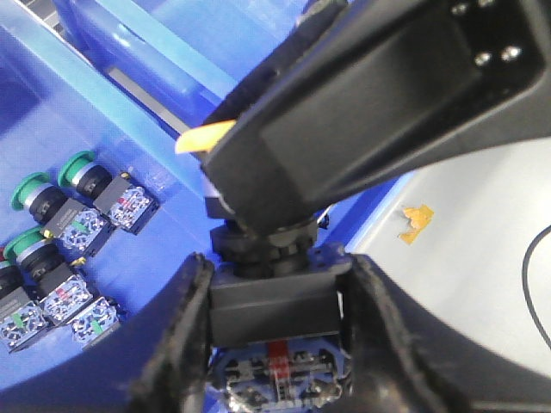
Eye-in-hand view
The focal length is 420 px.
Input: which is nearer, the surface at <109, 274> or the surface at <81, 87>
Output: The surface at <81, 87>.
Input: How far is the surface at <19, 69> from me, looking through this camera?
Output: 35.1 cm.
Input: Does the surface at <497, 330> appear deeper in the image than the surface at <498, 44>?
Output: Yes.
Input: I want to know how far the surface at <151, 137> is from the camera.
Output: 23.2 cm.
